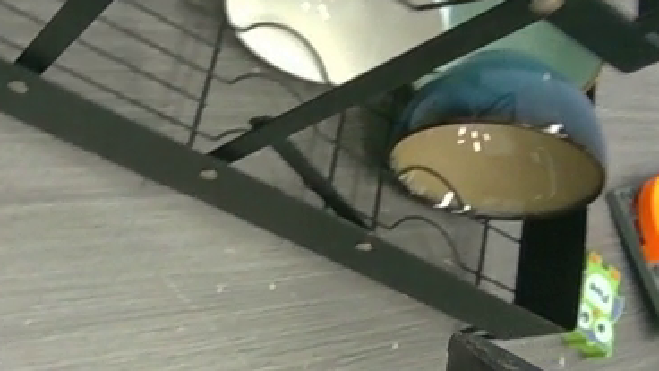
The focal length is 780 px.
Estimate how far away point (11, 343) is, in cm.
36.5
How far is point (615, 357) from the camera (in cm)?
59.1
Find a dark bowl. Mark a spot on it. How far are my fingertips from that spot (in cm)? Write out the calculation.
Where the fingertips would meet: pixel (217, 339), depth ≈ 14.9 cm
Dark bowl: pixel (480, 171), depth ≈ 48.7 cm
Forward = object depth - fingertip depth = 48.7 - 14.9 = 33.8 cm
Right of the fingertips ≈ 16.0 cm
Down from the fingertips ≈ -6.6 cm
Distance = sqrt(forward^2 + right^2 + down^2) = sqrt(33.8^2 + 16.0^2 + (-6.6)^2) = 38.0 cm
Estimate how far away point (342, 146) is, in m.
0.48
